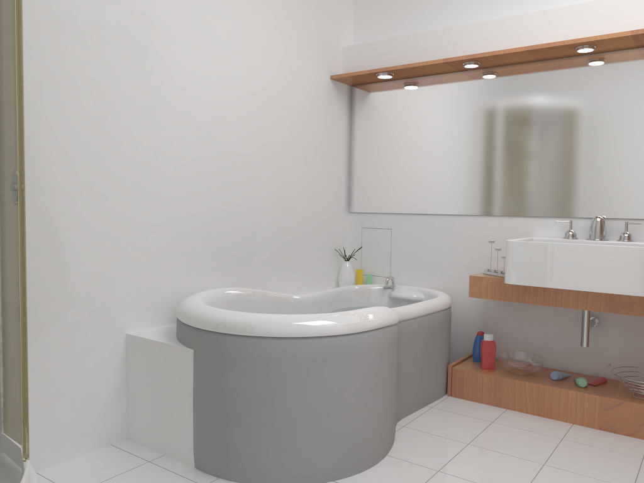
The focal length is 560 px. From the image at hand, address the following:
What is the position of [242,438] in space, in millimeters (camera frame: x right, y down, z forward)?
(-307, 760, 2150)

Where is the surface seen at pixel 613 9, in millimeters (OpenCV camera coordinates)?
(1484, -1183, 2840)

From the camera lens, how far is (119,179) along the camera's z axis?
2457 mm

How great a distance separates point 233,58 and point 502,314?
84.5 inches

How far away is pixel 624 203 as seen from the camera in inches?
116

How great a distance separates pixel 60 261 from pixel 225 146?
1.07m

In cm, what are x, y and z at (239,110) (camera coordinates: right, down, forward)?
(-45, -71, 304)

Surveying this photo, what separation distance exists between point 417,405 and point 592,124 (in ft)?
5.88

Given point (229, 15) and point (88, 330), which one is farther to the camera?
point (229, 15)

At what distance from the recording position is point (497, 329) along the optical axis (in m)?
3.40

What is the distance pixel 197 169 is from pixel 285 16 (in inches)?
45.8

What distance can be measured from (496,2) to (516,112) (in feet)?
2.23

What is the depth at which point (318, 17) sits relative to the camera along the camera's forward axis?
11.7ft

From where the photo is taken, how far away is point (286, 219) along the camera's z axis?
3.41 meters

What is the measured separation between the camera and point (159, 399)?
240cm

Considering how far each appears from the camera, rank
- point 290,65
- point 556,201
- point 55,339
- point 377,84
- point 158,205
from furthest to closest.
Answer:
point 377,84, point 290,65, point 556,201, point 158,205, point 55,339

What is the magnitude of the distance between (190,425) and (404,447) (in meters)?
0.95

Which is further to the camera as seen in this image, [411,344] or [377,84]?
[377,84]

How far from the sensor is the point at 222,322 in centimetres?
217

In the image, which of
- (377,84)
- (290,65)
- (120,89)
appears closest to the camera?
(120,89)

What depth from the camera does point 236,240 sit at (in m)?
3.07

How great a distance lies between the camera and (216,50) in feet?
9.45

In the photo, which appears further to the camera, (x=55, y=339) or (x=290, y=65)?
(x=290, y=65)
